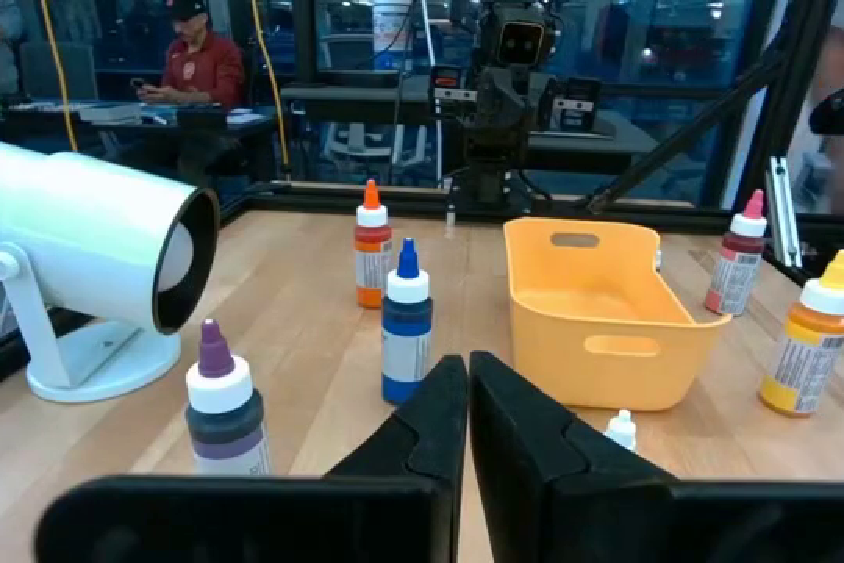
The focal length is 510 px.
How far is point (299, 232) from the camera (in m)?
0.68
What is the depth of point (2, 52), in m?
1.85
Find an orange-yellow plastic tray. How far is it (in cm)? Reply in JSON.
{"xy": [611, 344], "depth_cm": 34.1}
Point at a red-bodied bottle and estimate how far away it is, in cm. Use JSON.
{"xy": [743, 243], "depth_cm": 46.6}
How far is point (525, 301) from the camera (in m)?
0.50
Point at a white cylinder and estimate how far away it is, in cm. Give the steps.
Pixel: (86, 211)
Opposite edges: (44, 295), (81, 156)
Apparent span = sqrt((81 - 44)^2 + (295 - 156)^2) = 144 px
Real span ≈ 9.4 cm
Depth = focal length * real span / apparent span = 510 * 9.4 / 144 = 33.3 cm
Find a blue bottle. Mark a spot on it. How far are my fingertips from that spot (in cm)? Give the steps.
Where the fingertips would meet: at (470, 375), depth ≈ 11.0 cm
Blue bottle: at (407, 322), depth ≈ 32.9 cm
Ahead = object depth - fingertip depth = 32.9 - 11.0 = 21.9 cm
Right of the fingertips ≈ -2.1 cm
Down from the fingertips ≈ 0.4 cm
Total distance = sqrt(ahead^2 + right^2 + down^2) = sqrt(21.9^2 + (-2.1)^2 + 0.4^2) = 22.0 cm
